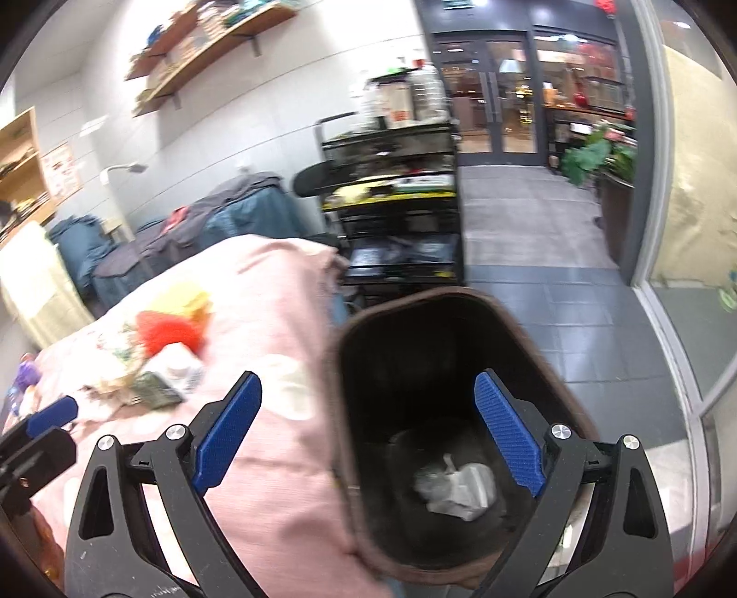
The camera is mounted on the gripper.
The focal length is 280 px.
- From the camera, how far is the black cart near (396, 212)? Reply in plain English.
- About 77.8 cm.
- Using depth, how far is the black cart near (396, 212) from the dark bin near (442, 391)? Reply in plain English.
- Close to 52.1 cm.
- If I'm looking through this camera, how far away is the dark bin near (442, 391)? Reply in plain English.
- Its depth is about 44.9 cm.
